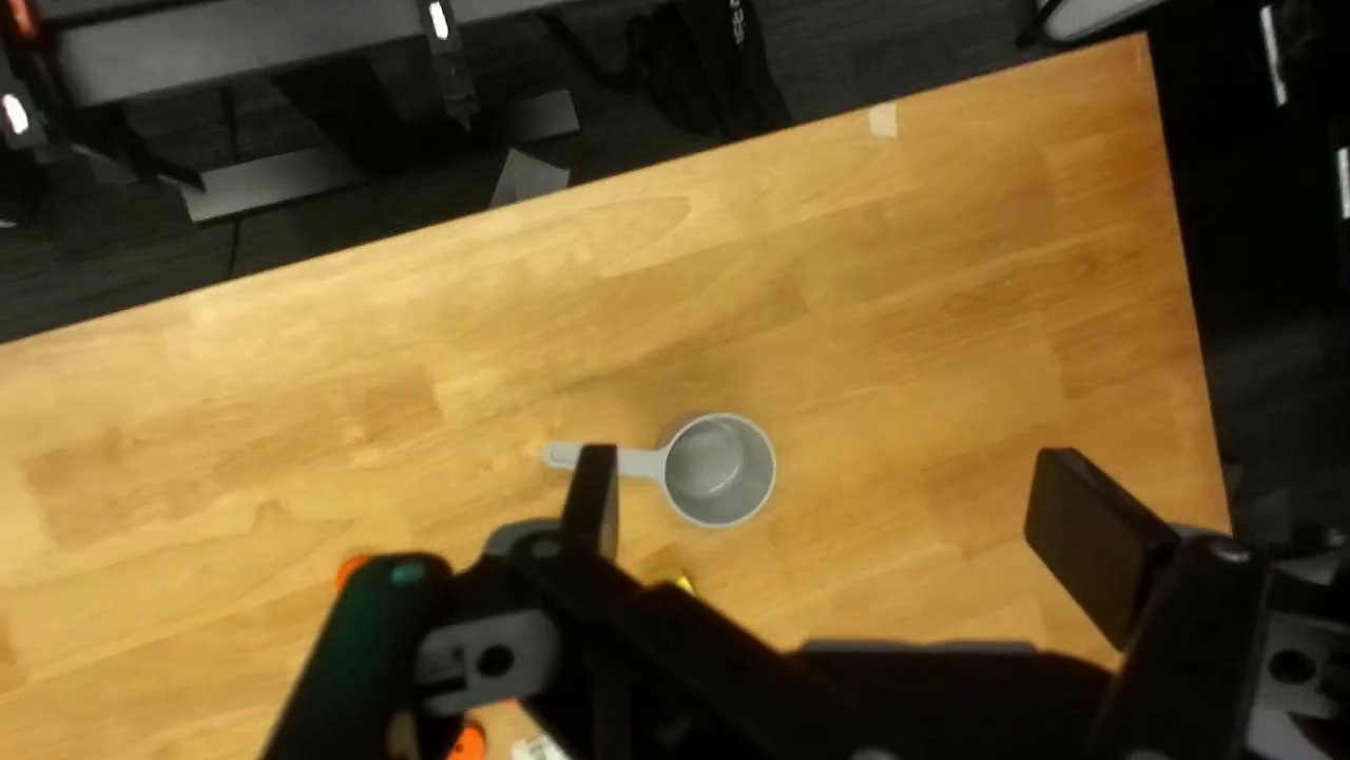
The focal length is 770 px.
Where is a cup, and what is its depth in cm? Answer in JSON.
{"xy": [714, 466], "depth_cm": 61.8}
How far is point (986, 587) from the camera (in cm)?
68.8
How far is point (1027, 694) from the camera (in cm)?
8.9
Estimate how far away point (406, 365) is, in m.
0.562
